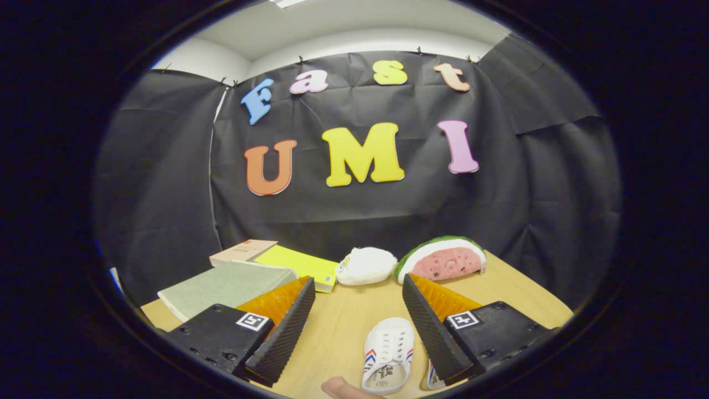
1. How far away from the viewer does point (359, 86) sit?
73.5 cm
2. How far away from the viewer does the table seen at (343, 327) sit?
28.8 cm
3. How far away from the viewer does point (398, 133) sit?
74.9 cm
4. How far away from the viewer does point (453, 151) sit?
72.5 cm
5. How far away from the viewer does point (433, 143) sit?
73.5 cm
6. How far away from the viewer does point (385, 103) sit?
73.7 cm
